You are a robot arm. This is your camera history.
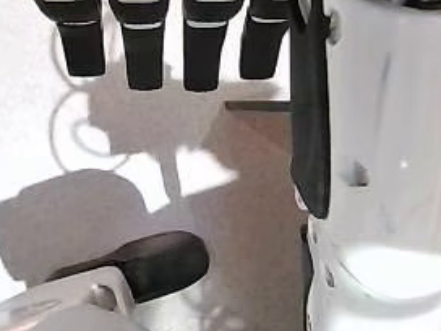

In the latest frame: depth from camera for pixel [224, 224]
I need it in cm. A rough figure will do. 59 centimetres
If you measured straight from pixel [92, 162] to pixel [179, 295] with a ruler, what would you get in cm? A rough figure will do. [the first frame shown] 17 centimetres
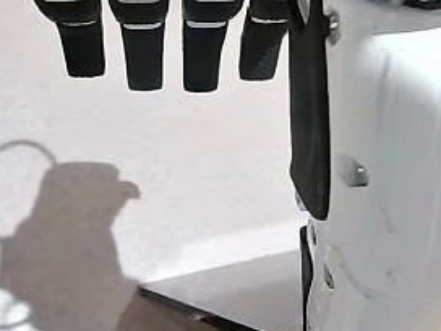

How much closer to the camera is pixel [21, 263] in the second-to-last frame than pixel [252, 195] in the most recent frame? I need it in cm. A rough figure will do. 9 centimetres
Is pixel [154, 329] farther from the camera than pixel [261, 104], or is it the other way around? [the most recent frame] Pixel [261, 104]
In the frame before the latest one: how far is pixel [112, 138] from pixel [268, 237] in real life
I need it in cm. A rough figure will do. 20 centimetres
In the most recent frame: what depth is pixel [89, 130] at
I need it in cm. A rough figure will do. 59 centimetres
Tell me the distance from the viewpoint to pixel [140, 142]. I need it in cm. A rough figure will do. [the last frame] 61 centimetres
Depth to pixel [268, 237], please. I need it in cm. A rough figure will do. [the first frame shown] 60 centimetres
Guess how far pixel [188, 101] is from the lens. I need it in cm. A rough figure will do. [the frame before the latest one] 59 centimetres
